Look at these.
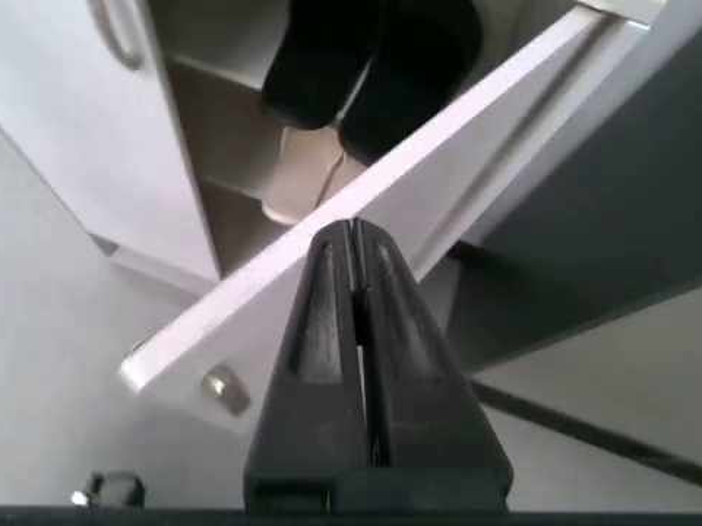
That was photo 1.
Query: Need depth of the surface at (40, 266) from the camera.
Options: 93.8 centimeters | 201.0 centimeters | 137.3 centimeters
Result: 93.8 centimeters
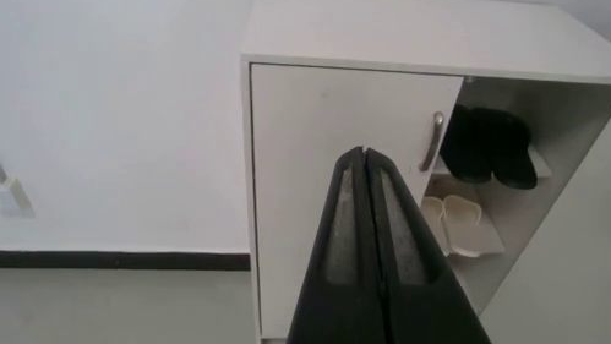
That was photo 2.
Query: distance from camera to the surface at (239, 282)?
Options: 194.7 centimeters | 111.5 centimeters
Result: 111.5 centimeters
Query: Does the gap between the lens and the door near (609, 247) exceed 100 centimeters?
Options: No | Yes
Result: No
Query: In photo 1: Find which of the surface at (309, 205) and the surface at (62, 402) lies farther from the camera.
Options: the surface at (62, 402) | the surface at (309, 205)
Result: the surface at (62, 402)
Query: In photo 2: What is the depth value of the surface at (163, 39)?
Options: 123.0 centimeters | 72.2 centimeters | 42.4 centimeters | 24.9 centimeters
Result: 72.2 centimeters
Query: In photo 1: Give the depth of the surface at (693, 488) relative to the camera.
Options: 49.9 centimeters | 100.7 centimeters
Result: 100.7 centimeters
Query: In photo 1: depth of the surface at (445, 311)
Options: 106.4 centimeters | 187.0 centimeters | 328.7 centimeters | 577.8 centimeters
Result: 106.4 centimeters
